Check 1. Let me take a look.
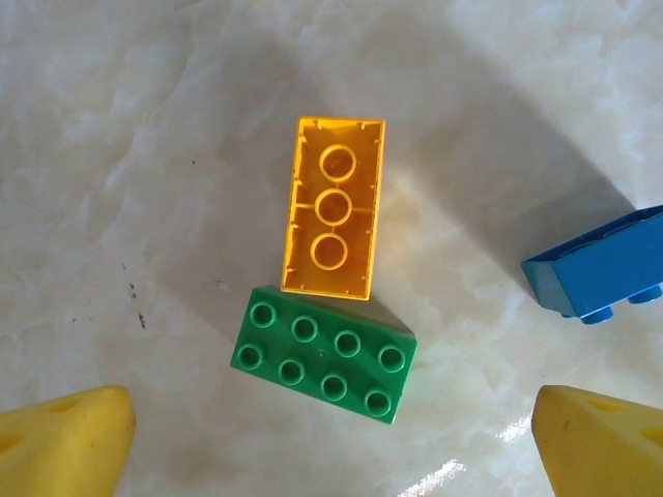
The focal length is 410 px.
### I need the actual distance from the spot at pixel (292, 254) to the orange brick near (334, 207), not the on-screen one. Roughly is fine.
A string stretched from the spot at pixel (292, 254) to the orange brick near (334, 207) would measure 0.02 meters.

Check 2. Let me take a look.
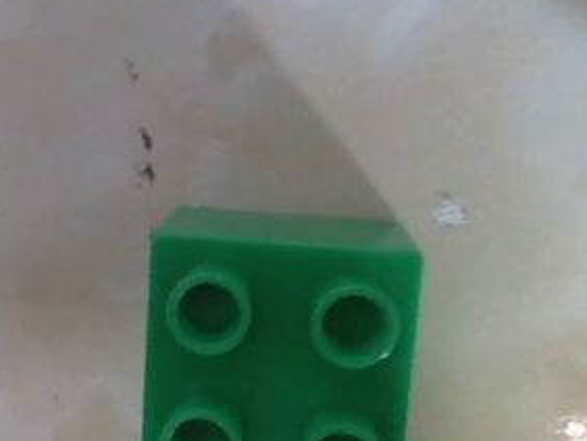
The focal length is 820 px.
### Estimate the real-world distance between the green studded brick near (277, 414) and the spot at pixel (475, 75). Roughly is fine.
The segment joining the green studded brick near (277, 414) and the spot at pixel (475, 75) has a length of 0.05 meters.

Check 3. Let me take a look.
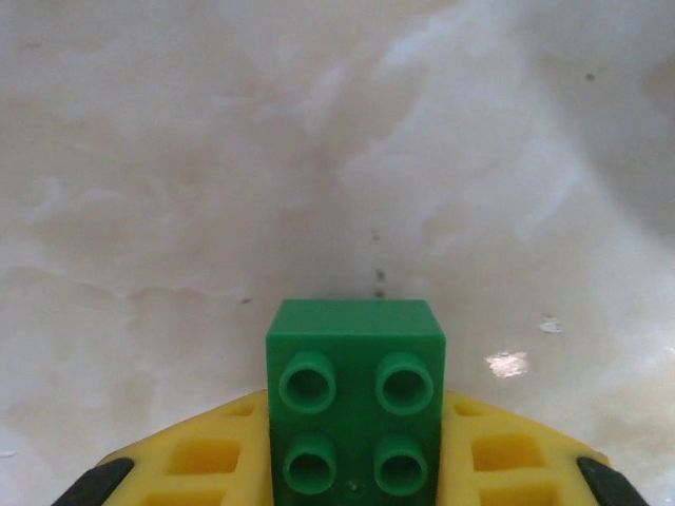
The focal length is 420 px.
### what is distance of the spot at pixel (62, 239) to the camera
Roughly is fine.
In camera coordinates, the spot at pixel (62, 239) has a depth of 0.10 meters.

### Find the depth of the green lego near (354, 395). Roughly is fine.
The estimated depth of the green lego near (354, 395) from the camera is 0.07 meters.

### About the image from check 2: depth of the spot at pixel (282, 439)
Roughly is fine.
Measured from the camera, the spot at pixel (282, 439) is 0.09 meters away.

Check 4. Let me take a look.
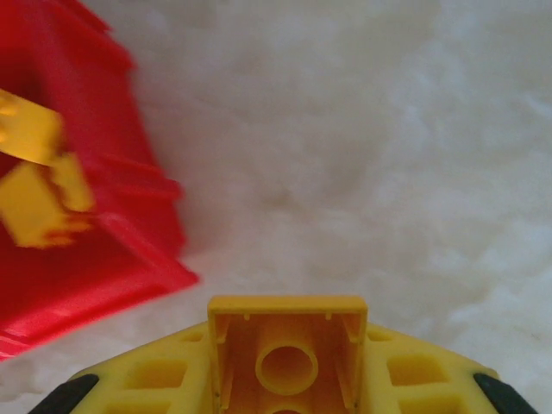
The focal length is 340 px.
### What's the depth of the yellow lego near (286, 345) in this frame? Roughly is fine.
The scene depth at the yellow lego near (286, 345) is 0.08 meters.

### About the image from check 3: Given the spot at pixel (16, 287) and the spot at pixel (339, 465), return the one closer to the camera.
Between the spot at pixel (16, 287) and the spot at pixel (339, 465), the lens is nearest to the spot at pixel (339, 465).

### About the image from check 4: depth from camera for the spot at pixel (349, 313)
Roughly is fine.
Judging by eye, the spot at pixel (349, 313) is 0.08 meters from the camera.

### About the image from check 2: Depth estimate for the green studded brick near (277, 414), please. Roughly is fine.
Seen from the camera, the green studded brick near (277, 414) lies at a depth of 0.09 meters.

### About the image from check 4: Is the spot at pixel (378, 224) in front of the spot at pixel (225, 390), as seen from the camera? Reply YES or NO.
NO

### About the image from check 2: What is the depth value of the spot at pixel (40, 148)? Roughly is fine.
In camera coordinates, the spot at pixel (40, 148) has a depth of 0.11 meters.

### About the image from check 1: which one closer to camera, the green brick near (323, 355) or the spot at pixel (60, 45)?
Checking the green brick near (323, 355) against the spot at pixel (60, 45), the one with less depth is the green brick near (323, 355).

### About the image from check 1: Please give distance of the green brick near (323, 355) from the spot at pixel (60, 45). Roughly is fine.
The distance of the green brick near (323, 355) from the spot at pixel (60, 45) is about 0.19 meters.

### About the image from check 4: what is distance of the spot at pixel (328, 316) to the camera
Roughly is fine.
The distance from the camera to the spot at pixel (328, 316) is 0.07 meters.

